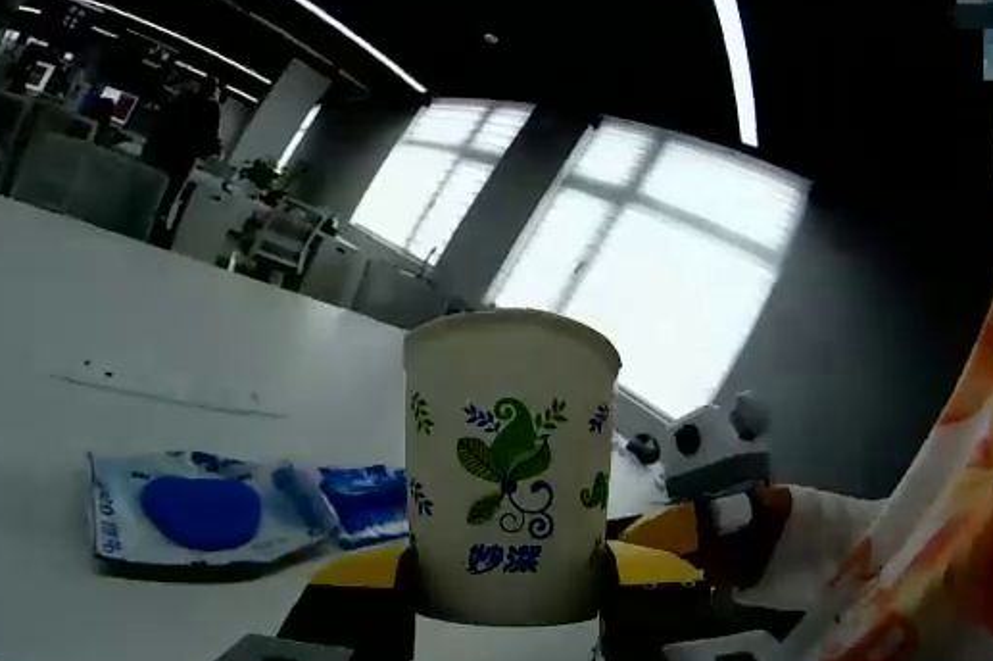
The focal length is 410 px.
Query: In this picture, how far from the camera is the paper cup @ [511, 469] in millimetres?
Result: 93
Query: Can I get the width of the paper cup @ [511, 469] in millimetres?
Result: 54
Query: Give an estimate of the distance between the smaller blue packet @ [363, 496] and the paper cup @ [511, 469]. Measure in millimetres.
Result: 334
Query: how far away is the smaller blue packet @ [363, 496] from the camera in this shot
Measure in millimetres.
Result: 375
